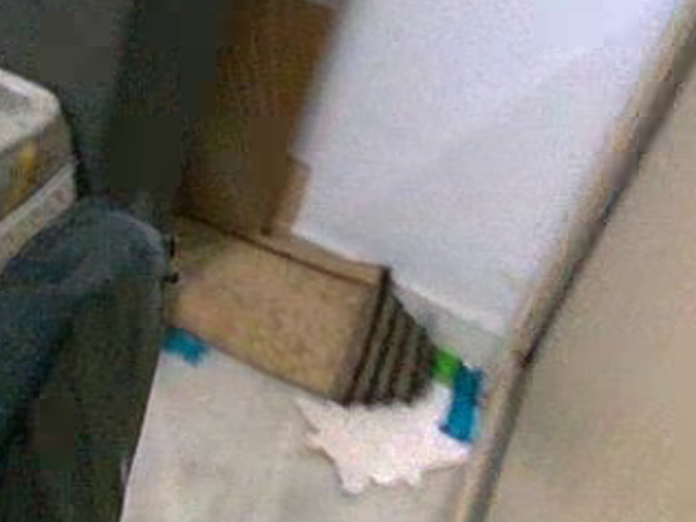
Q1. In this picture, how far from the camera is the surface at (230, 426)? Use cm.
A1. 105.2 cm

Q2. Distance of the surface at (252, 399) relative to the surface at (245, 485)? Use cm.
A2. 12.2 cm

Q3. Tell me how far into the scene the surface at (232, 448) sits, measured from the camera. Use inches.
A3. 40.7 in

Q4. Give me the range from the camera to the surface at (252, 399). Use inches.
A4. 43.0 in

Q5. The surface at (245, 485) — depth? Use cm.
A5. 100.1 cm

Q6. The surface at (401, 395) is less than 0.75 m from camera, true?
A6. no

